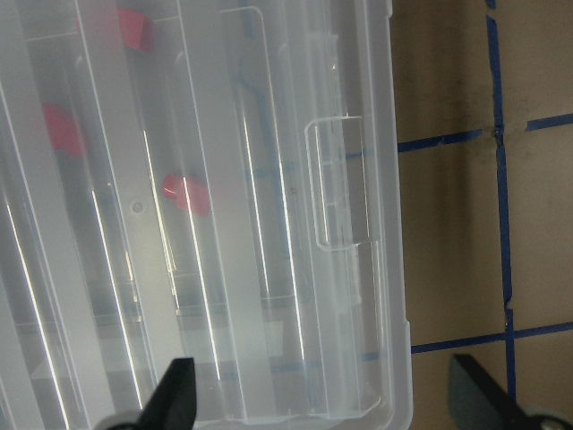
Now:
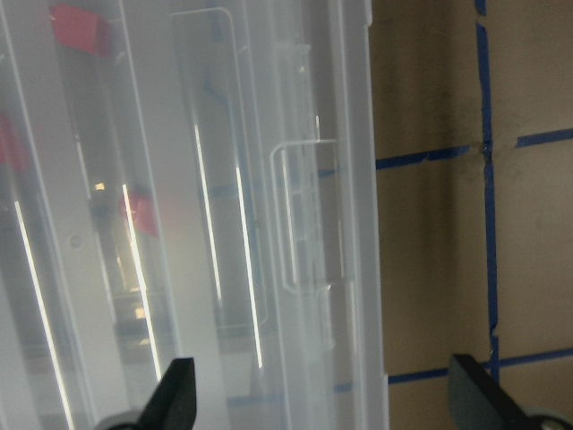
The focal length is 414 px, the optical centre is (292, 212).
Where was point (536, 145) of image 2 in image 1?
[545, 128]
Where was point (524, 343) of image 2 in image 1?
[537, 315]
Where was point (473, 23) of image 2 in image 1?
[484, 16]
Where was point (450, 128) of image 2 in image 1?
[464, 114]
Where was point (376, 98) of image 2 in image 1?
[395, 88]
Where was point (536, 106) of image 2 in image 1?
[544, 91]
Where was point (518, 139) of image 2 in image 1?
[528, 123]
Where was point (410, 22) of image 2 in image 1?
[425, 17]
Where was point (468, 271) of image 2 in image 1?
[483, 247]
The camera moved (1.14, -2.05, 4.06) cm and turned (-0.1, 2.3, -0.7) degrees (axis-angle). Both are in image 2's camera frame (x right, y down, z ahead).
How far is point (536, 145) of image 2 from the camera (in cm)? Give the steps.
Match in image 1: (545, 128)
Lens distortion: small
Corrected for the turn = (545, 128) rotated by (0.1, -2.3, 0.7) degrees = (524, 132)
Disparity in y = 132 − 145 = -13 px
Pixels from centre = 132 − 212 = -80 px
Depth = (focal length × move down − pixels from centre × move ahead) / disparity = (414 × (-2.05) − (-80) × 4.06) / (-13) = (-848.7 − (-324.8)) / (-13) = -523.9 / (-13) = 40.3 cm
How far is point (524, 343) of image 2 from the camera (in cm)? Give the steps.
Match in image 1: (537, 315)
Lens distortion: small
Corrected for the turn = (537, 315) rotated by (0.1, -2.3, 0.7) degrees = (514, 315)
Disparity in y = 315 − 343 = -28 px
Pixels from centre = 315 − 212 = 103 px
Depth = (focal length × move down − pixels from centre × move ahead) / disparity = (414 × (-2.05) − 103 × 4.06) / (-28) = (-848.7 − 418.18) / (-28) = -1266.88 / (-28) = 45.2 cm
